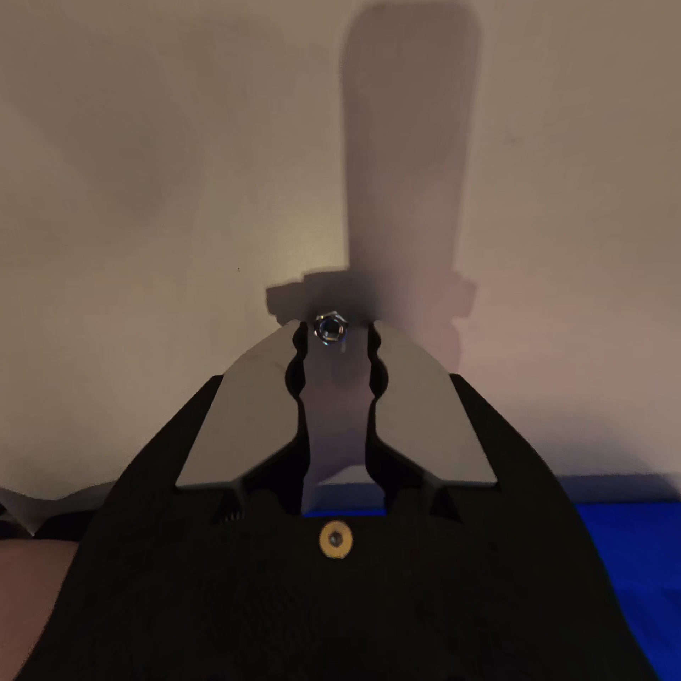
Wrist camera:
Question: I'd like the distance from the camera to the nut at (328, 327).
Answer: 144 millimeters.

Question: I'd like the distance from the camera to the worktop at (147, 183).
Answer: 122 millimeters.

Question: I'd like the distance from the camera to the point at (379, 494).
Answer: 204 millimeters.

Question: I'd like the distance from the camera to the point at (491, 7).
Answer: 95 millimeters.

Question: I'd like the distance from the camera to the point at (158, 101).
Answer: 109 millimeters.

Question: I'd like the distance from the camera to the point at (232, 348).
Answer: 156 millimeters.

